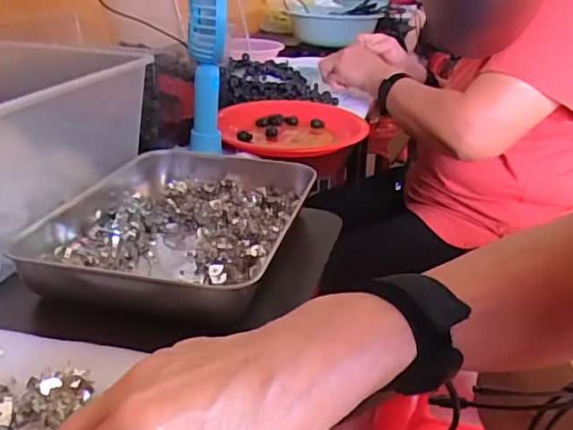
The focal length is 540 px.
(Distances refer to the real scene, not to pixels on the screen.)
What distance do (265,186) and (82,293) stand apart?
23.7 cm

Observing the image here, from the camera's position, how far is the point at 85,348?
35.6cm

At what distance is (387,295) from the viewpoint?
243mm

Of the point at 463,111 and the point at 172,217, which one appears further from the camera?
the point at 463,111

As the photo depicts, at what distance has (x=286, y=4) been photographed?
1.470 m

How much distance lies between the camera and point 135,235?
0.500 metres

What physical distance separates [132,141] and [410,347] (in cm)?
51.6

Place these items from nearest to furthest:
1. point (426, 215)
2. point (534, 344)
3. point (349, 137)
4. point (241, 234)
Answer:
1. point (534, 344)
2. point (241, 234)
3. point (349, 137)
4. point (426, 215)

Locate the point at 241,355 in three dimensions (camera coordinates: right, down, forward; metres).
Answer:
(-0.018, 0.058, 0.224)

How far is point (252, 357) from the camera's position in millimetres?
222

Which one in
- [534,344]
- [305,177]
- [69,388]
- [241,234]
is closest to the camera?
[534,344]

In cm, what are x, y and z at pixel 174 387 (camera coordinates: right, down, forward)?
(-4.3, 6.7, 21.1)

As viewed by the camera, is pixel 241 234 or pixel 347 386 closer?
pixel 347 386

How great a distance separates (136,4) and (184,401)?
0.855 meters

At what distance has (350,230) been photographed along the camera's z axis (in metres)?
0.963

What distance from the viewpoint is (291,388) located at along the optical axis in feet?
0.705

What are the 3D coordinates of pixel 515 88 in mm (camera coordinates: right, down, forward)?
(314, -173, 719)

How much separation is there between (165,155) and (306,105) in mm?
325

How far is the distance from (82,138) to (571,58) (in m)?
0.656

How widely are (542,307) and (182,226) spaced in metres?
0.354

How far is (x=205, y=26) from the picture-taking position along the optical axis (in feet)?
1.947

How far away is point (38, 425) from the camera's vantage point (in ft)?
0.948
